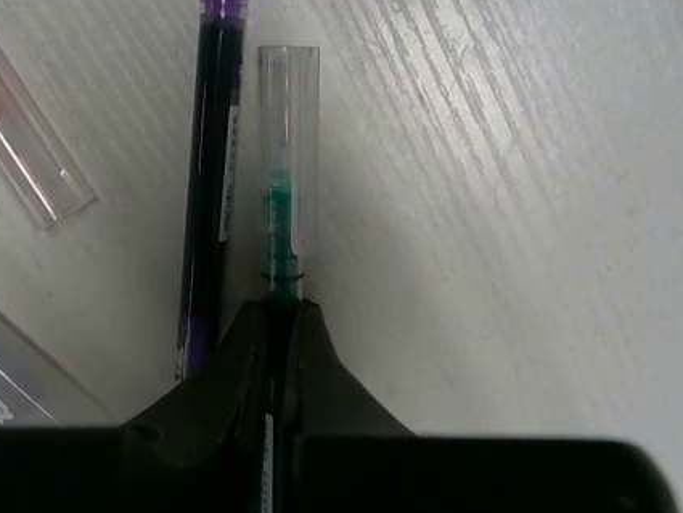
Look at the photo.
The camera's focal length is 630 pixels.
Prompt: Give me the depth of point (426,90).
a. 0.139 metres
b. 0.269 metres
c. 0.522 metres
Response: a.

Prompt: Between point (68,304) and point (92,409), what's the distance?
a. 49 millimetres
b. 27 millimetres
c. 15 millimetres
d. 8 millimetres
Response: b.

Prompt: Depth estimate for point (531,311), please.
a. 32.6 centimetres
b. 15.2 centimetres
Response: b.

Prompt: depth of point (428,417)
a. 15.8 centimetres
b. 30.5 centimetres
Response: a.

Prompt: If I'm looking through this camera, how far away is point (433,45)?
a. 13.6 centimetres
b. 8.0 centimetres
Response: a.

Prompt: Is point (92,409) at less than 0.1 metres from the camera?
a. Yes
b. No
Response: b.

